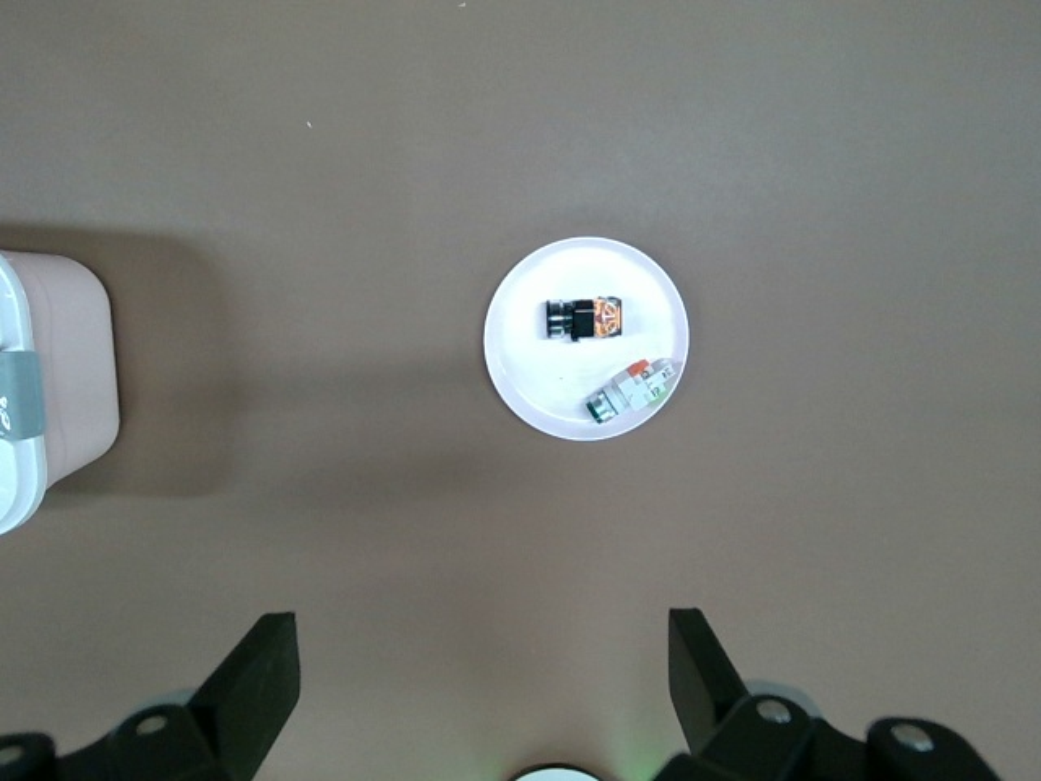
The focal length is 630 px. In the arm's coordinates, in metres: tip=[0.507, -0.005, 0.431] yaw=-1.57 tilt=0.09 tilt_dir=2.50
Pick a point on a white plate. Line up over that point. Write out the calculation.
White plate: pixel (544, 375)
Where the gripper would land: (534, 368)
Error right in the picture ≈ 0.009 m
Error up in the picture ≈ -0.007 m
Picture right, in the arm's axes = (cos(yaw), sin(yaw)) = (cos(-1.57), sin(-1.57)) = (0.001, -1.000)
Picture up, in the arm's axes = (-sin(yaw), cos(yaw)) = (1.000, 0.001)
Move = error right × picture right + error up × picture up = 0.009 × (0.001, -1.000) + (-0.007) × (1.000, 0.001) = (-0.007, -0.009) m
New position = tip + move = (0.507, -0.005) + (-0.007, -0.009) = (0.500, -0.014) m
Length of the move = √((-0.007)² + (-0.009)²) = 0.011 m
Lined up before the move (within 0.02 m)? 0.011 < 0.02, so yes
